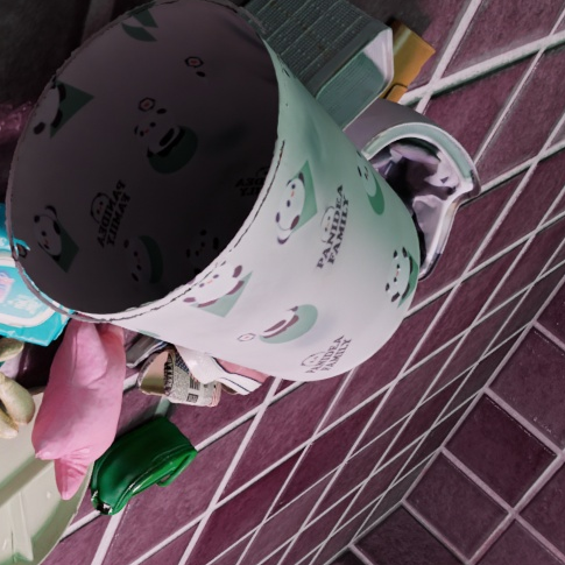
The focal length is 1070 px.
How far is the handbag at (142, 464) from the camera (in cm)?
138.5
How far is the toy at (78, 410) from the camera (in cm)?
102.9
